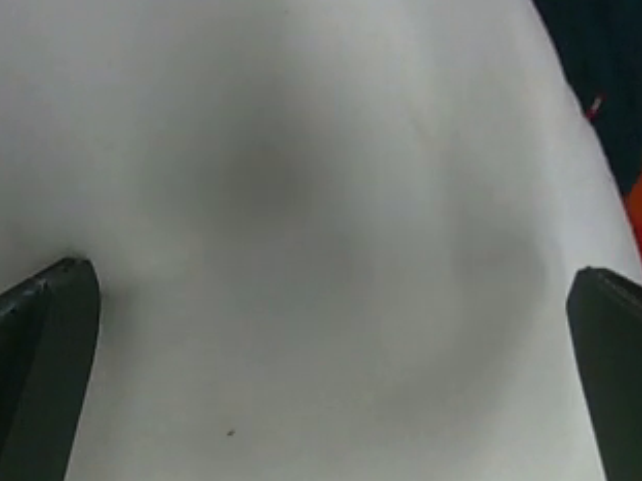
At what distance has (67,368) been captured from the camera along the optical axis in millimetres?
137

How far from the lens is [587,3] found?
33.1 centimetres

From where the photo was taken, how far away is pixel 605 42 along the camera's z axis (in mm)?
335

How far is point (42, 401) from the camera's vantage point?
0.412 ft

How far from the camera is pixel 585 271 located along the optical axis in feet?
0.463

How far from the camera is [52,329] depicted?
0.130 m
